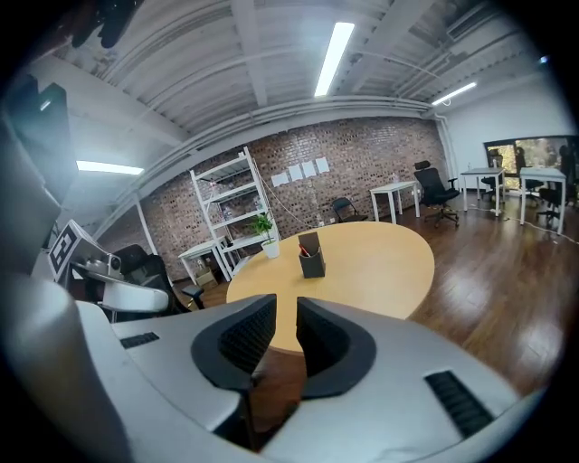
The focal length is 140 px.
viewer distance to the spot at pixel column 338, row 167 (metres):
2.49
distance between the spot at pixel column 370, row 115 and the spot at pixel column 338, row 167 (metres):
1.56
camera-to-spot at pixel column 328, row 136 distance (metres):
2.36
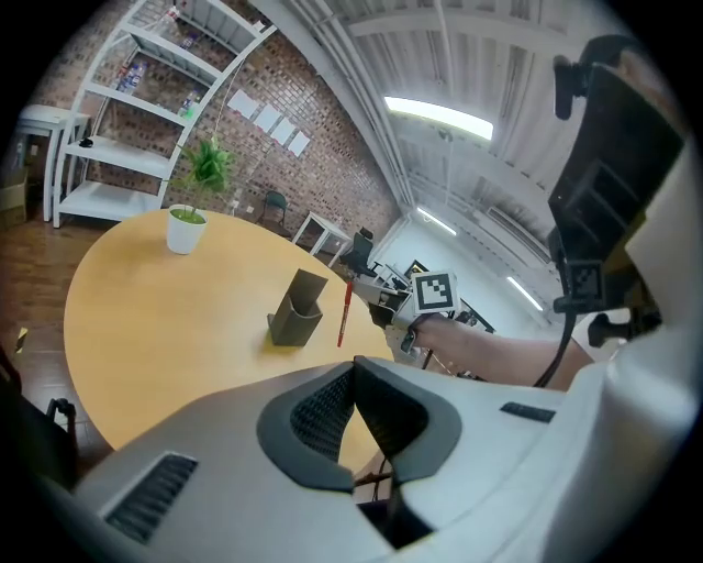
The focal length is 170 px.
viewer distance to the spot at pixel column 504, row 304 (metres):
3.47
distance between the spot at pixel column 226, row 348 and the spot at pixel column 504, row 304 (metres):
5.35
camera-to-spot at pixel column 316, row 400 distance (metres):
0.07
